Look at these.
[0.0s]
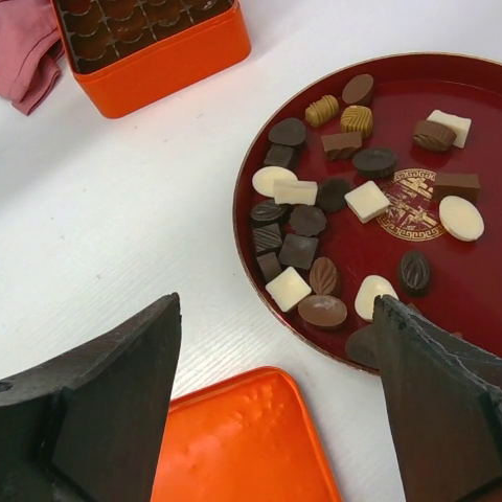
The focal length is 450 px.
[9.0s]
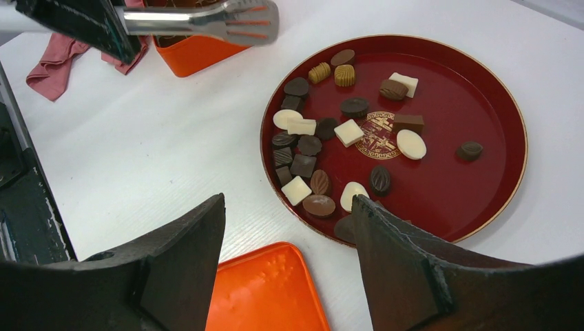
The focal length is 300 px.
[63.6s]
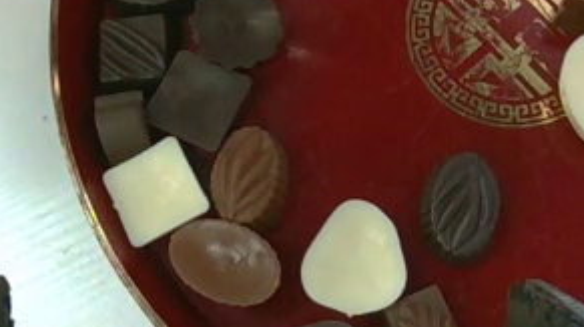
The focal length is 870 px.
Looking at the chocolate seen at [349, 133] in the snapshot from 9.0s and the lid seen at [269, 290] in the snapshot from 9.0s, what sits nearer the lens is the lid.
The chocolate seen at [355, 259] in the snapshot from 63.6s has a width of 3.0 cm.
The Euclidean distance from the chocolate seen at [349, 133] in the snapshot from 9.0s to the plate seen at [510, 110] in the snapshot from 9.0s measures 18.4 cm.
